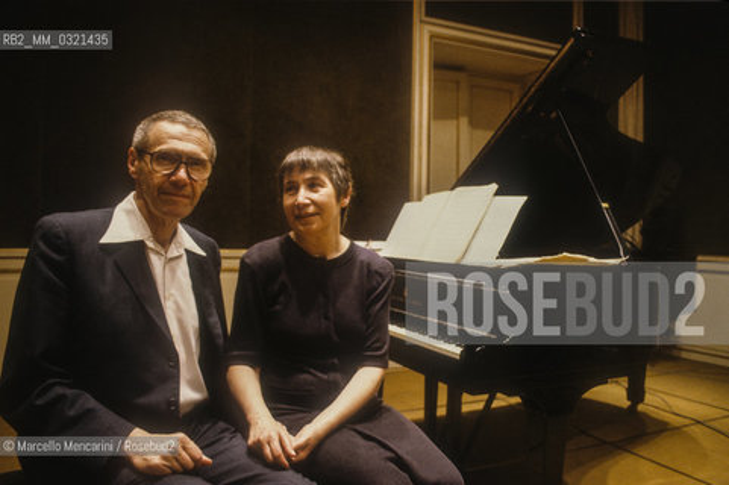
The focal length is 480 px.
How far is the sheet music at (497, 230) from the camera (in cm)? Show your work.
Edges: (512, 195), (476, 265)
Physical size ~ 31.2 cm
Size in the image = sqrt((512 - 476)**2 + (265 - 195)**2) = 79 px
Depth = focal length * physical size / size in the image = 480 * 31.2 / 79 = 189.6 cm
